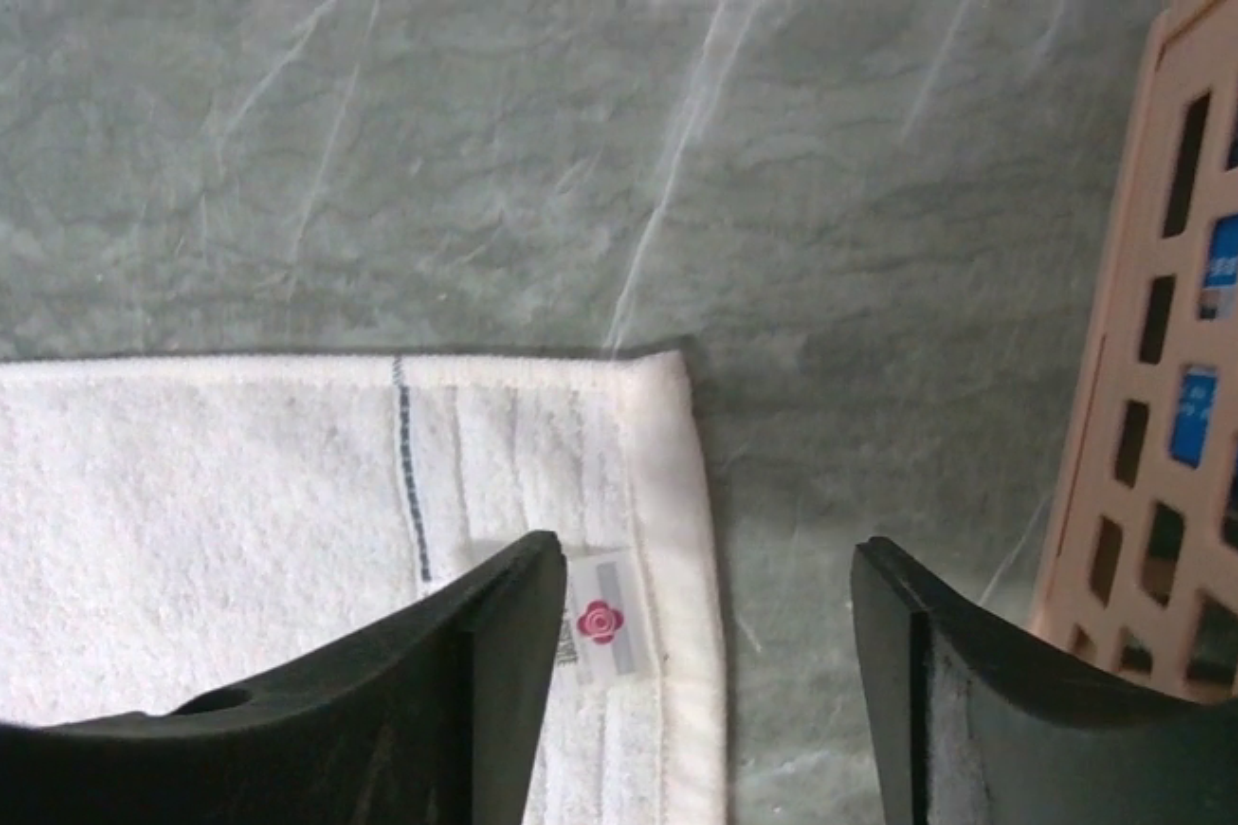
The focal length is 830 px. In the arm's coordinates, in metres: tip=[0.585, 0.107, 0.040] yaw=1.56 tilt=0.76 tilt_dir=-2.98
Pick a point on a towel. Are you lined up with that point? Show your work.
Towel: pixel (190, 513)
Where the gripper would land if lowered vertically: (737, 520)
Gap right in the picture ≈ -0.137 m
Gap up in the picture ≈ -0.002 m
Picture right, in the arm's axes = (cos(yaw), sin(yaw)) = (cos(1.56), sin(1.56)) = (0.011, 1.000)
Picture up, in the arm's axes = (-sin(yaw), cos(yaw)) = (-1.000, 0.011)
Move = gap right · picture right + gap up · picture up = -0.137 · (0.011, 1.000) + (-0.002) · (-1.000, 0.011) = (0.000, -0.137) m
Goal = tip + move = (0.585, 0.107) + (0.000, -0.137) = (0.585, -0.030) m
Distance to move = √(0.000² + (-0.137)²) = 0.137 m
Lined up (within 0.02 m)? 0.137 ≥ 0.02, so no
